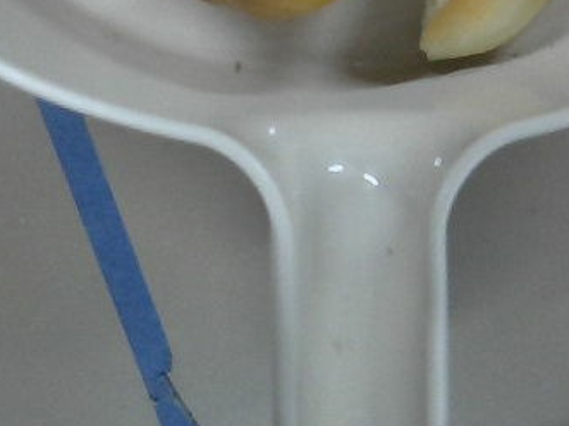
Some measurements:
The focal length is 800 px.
The point at x=136, y=71 nearer to the lens than the point at x=456, y=150?
=> nope
The point at x=444, y=220 nearer to the lens than the point at x=179, y=188?
=> yep
depth of the point at x=229, y=54
(Unit: cm)
=> 18.3
Can you tell how far the point at x=532, y=294 is from the camera? (Unit: cm)
=> 20.9
Determine the distance from the point at x=229, y=54 to the point at x=532, y=294. (Unit: cm)
=> 10.0
need distance the point at x=179, y=188 to the point at x=444, y=220
(Unit: cm)
=> 8.7
Quick check: how far is the point at x=456, y=150 from the point at x=48, y=212? (Unit: cm)
=> 11.5
Find the distance between the point at x=48, y=212 and the camera. (Unit: cm)
=> 20.9
